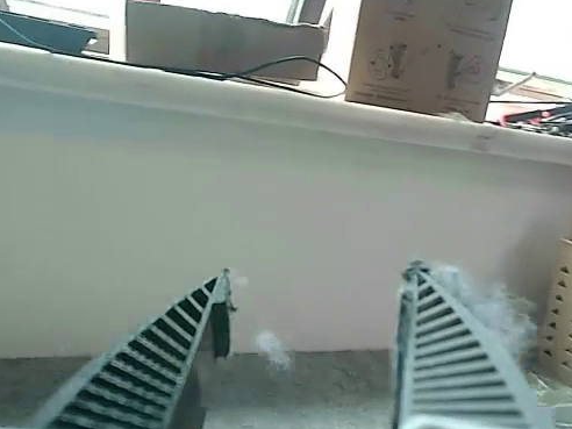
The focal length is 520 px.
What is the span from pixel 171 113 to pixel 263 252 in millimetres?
164

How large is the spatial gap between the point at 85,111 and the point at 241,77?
5.32 inches

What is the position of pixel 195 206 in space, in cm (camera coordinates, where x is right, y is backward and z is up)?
(-8.4, -48.3, 0.8)

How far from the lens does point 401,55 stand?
0.567 m

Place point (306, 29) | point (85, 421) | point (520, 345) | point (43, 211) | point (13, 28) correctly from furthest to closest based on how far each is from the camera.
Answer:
point (520, 345)
point (306, 29)
point (43, 211)
point (13, 28)
point (85, 421)

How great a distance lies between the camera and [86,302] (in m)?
0.472

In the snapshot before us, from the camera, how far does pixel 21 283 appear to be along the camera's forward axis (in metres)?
0.447

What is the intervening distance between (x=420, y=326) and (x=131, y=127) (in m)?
0.381

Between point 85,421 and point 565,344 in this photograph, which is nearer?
point 85,421

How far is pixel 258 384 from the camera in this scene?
49.9 cm

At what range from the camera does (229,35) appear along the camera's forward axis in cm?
44.7

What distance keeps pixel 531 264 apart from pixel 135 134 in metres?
0.492

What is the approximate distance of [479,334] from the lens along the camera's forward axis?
0.105m

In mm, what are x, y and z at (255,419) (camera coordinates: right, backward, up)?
(-26, -443, -171)

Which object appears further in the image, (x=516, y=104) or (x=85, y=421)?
(x=516, y=104)

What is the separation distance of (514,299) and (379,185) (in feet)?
0.823

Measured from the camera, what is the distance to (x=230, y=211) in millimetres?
497

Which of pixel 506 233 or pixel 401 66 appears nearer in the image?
pixel 401 66

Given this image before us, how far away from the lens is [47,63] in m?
0.375

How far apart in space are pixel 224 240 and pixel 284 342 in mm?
137

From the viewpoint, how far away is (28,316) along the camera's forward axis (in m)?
0.458

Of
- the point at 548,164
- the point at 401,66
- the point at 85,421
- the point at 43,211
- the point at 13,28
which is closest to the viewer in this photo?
the point at 85,421

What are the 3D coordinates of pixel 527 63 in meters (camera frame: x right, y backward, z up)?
(0.595, -1.327, 0.374)
